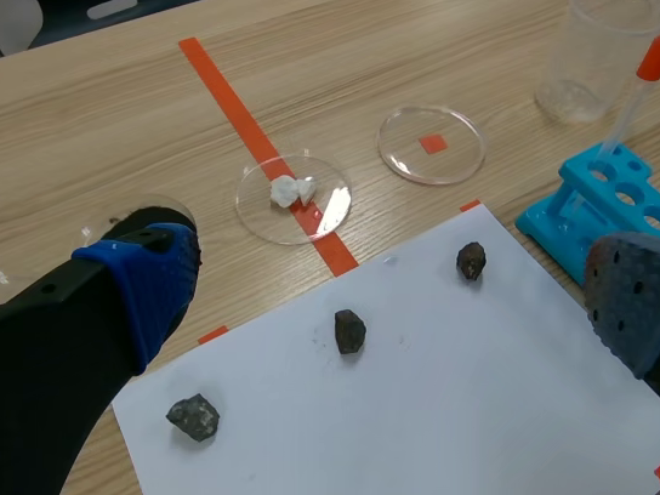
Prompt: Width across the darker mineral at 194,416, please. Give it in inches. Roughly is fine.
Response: It measures about 1 inch.

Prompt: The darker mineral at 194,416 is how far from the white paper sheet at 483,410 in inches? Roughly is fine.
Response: Estimated: 7 inches.

